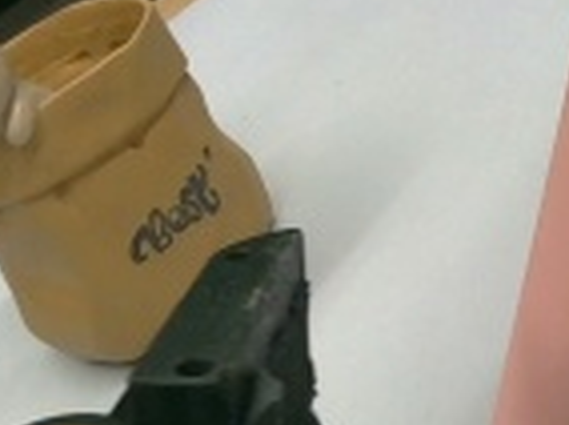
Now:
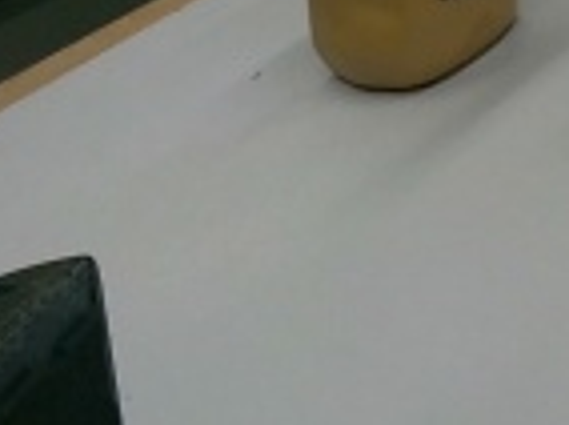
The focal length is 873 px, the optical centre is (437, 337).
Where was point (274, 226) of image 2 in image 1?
out of view
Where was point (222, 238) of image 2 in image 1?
out of view
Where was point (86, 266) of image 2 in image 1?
on the gripper
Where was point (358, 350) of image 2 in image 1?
out of view
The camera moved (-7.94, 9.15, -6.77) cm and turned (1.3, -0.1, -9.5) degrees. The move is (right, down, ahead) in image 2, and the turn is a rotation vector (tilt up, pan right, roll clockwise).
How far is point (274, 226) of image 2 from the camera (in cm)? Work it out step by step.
In image 1: out of view, so can't triangulate
Depth by eye ≈ 28.3 cm
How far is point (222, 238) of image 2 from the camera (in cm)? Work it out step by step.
In image 1: out of view, so can't triangulate
Depth by eye ≈ 28.5 cm
